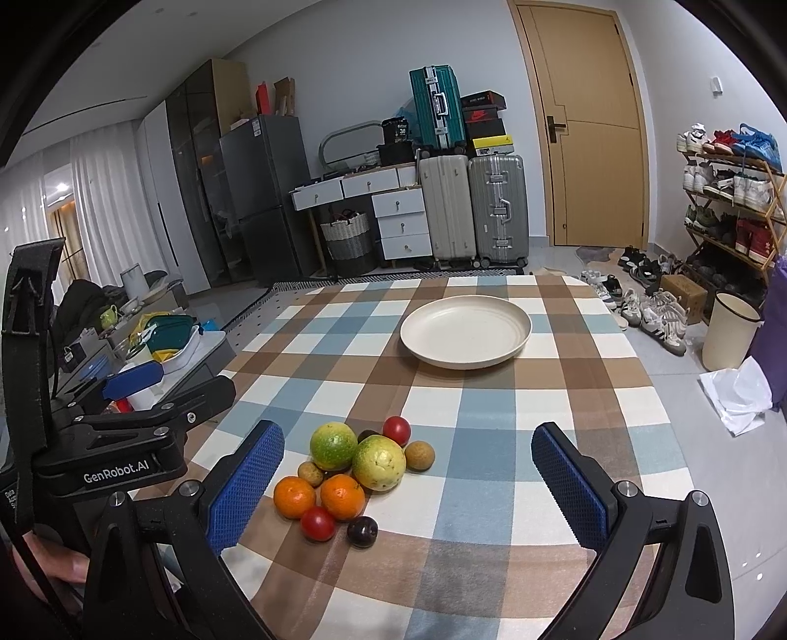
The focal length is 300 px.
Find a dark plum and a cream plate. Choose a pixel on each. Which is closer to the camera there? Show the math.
Dark plum: at (363, 532), depth ≈ 20.4 cm
Cream plate: at (466, 331), depth ≈ 45.8 cm
Depths: 20.4 < 45.8
Closer to the camera: dark plum
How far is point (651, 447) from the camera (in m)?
0.22
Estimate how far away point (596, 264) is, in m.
1.72
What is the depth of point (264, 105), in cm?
171.8
